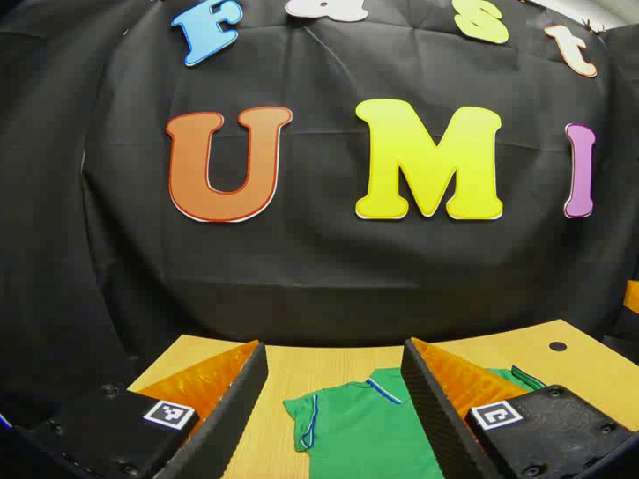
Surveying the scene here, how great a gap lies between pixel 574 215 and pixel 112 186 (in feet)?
3.681

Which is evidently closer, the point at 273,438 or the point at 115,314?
the point at 273,438

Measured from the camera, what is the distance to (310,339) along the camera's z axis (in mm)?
624

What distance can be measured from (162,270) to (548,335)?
972 mm

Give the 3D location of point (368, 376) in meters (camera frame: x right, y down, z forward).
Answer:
(0.091, 0.308, 0.489)

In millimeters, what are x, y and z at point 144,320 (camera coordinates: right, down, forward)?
(-479, 253, 632)

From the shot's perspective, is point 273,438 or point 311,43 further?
point 311,43

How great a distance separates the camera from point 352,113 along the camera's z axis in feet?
1.752

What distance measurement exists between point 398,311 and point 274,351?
0.300 meters

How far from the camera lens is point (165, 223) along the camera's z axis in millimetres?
584

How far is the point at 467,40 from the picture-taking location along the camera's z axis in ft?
1.612

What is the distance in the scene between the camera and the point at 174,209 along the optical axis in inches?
22.88

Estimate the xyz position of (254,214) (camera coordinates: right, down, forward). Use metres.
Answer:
(-0.136, -0.058, 0.571)

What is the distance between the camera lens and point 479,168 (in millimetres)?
517

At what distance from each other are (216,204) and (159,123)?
11.20 inches

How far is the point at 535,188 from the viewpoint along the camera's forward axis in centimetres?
50.7

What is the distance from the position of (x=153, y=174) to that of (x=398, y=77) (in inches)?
24.15

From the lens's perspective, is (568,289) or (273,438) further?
(568,289)

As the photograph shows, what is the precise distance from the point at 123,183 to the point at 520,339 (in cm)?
103.2

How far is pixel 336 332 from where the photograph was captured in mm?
616

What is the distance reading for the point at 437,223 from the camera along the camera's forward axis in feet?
1.789
